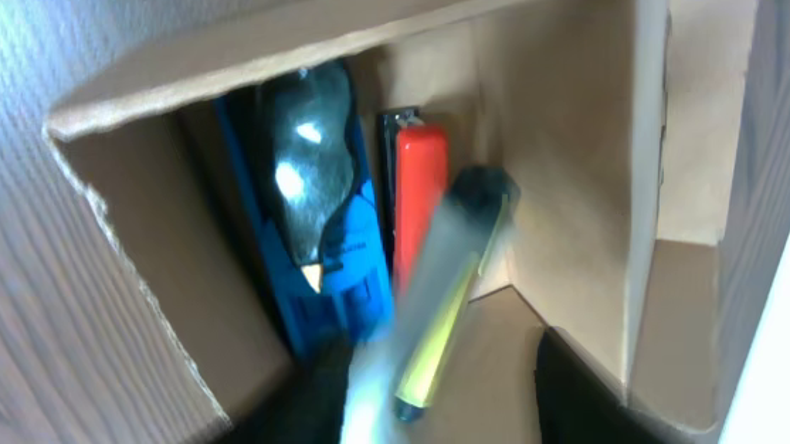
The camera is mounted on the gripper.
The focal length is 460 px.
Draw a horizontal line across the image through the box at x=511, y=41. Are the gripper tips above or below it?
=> Below
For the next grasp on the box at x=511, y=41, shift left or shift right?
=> Right
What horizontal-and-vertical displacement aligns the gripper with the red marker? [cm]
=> 0.6 centimetres to the left, 1.0 centimetres up
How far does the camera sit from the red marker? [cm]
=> 18.0 centimetres
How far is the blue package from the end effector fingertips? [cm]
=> 13.3 centimetres
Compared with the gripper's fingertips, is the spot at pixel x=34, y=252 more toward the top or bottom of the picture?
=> Top
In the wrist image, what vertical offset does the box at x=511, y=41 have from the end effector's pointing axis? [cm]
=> 4.2 centimetres up
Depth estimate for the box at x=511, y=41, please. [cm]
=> 19.7 centimetres
